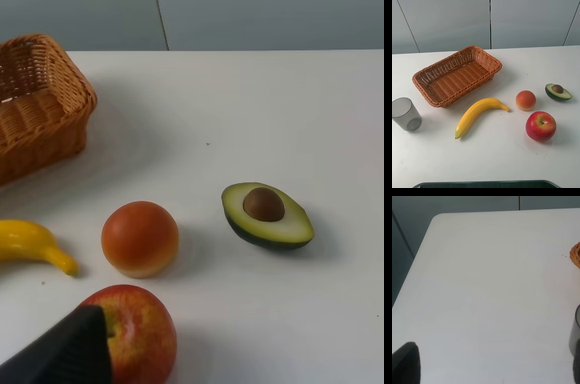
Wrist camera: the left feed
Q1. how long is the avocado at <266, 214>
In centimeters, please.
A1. roughly 8.4 cm

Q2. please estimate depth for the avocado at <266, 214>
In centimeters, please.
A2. roughly 42.4 cm

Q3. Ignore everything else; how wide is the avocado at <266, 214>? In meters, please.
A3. roughly 0.055 m

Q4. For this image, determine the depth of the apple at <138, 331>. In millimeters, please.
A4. roughly 323 mm

